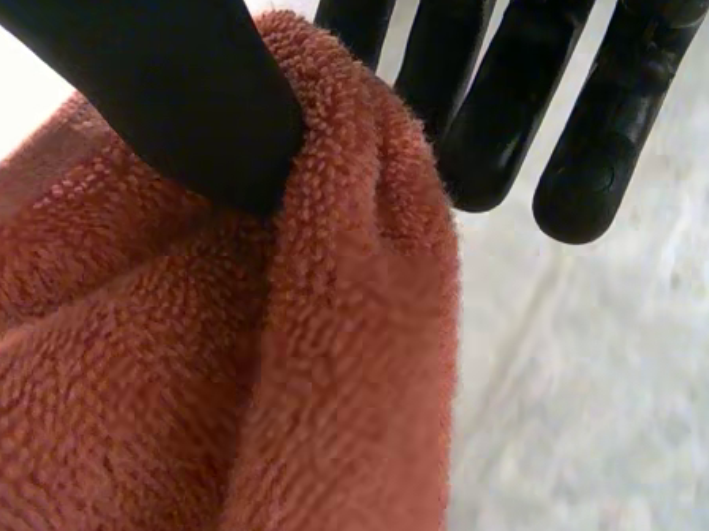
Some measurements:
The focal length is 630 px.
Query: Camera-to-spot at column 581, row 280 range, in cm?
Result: 69.1
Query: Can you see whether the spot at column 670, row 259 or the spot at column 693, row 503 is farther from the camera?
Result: spot at column 670, row 259
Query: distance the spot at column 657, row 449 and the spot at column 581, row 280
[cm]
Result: 19.5
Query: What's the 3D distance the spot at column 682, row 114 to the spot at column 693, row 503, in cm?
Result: 48.2
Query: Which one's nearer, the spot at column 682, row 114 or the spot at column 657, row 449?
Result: spot at column 657, row 449
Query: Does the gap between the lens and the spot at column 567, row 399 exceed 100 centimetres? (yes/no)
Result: No
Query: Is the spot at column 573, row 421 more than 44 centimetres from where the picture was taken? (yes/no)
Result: Yes
